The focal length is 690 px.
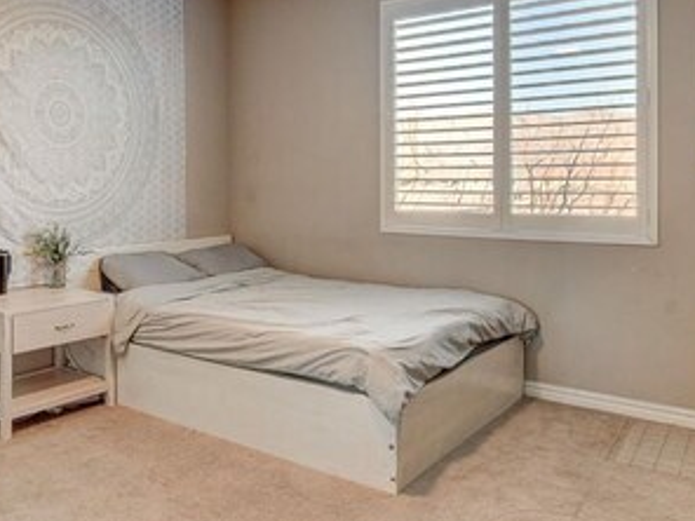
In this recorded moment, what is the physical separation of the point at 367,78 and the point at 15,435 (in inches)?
117

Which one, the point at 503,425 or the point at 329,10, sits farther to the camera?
the point at 329,10

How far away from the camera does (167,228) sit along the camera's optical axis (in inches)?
180

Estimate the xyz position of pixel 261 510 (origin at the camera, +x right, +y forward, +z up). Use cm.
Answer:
(-33, 263, -91)

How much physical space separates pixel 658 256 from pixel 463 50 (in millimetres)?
1502

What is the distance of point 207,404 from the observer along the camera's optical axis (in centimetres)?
331

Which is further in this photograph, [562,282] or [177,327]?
[562,282]

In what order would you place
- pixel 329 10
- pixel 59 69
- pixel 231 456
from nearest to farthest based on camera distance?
1. pixel 231 456
2. pixel 59 69
3. pixel 329 10

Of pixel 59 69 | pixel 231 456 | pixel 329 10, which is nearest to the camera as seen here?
pixel 231 456

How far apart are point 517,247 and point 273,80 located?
2019 mm

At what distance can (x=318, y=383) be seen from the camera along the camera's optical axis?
3016 millimetres

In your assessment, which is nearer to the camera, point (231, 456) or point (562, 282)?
point (231, 456)

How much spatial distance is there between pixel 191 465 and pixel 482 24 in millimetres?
2898

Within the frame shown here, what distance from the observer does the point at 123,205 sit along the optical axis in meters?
4.19

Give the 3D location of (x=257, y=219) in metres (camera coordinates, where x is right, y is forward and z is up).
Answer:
(-0.68, 5.06, 0.31)

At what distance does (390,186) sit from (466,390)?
1.55m

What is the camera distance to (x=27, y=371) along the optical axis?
12.0ft

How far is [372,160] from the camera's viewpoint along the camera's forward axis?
15.0 feet

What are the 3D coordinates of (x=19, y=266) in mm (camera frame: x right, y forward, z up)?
(-1799, 3550, -43)

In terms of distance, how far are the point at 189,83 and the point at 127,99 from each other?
2.09ft

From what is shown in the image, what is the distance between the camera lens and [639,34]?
375 cm

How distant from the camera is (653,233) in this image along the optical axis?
383 centimetres

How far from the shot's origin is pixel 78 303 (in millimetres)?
3364
